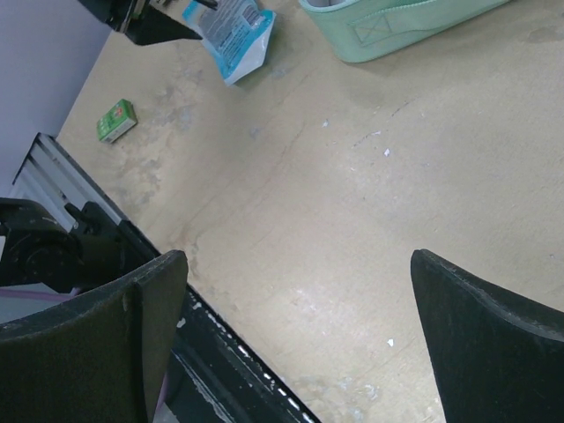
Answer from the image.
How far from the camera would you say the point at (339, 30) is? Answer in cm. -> 32.1 cm
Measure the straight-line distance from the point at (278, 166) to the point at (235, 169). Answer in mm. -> 55 mm
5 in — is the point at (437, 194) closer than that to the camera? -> no
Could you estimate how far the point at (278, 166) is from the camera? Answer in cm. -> 39.9 cm
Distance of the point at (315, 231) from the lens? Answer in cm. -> 36.6 cm
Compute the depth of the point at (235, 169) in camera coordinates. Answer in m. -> 0.427 m
